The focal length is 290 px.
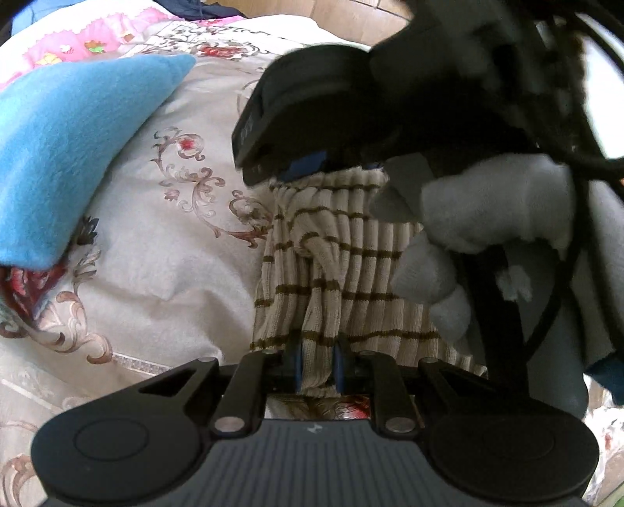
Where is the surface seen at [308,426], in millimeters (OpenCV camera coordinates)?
(-1, 35, 60)

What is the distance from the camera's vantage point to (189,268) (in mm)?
169

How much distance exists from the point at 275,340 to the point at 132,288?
0.095 metres

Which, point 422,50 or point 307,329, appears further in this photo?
point 307,329

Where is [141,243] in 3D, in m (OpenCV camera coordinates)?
(-0.117, -0.019, 0.170)

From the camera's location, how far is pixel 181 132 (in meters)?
0.241

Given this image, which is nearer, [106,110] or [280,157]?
[280,157]

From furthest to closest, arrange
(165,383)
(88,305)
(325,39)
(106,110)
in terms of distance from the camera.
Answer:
(325,39), (106,110), (88,305), (165,383)

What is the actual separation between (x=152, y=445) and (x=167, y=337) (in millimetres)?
106

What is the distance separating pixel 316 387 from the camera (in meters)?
0.140

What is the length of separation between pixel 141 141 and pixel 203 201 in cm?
11.5

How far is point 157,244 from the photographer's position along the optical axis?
17.2 cm

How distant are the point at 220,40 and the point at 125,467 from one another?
769 millimetres

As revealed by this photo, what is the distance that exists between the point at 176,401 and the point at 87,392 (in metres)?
0.102

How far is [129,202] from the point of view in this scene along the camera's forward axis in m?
0.185

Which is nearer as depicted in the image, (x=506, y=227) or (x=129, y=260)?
(x=506, y=227)

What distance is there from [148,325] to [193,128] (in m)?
0.205

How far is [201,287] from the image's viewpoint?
165 millimetres

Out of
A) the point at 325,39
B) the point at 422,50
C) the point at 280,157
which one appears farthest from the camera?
the point at 325,39

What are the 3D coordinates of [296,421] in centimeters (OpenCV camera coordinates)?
(-0.4, 3.5, 6.2)

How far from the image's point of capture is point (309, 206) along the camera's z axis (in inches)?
7.02

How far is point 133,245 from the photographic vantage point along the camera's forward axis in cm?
16.8

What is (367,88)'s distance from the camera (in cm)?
6.9
